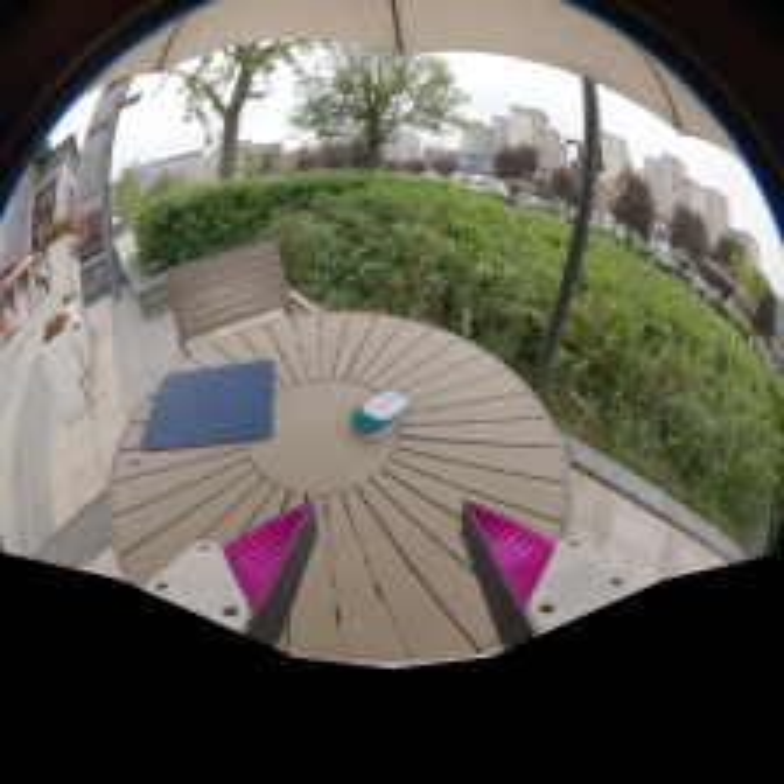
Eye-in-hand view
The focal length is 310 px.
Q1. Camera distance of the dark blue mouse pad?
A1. 47cm

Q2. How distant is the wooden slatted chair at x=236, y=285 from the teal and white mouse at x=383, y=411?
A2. 90cm

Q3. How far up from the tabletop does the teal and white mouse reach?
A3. 3cm

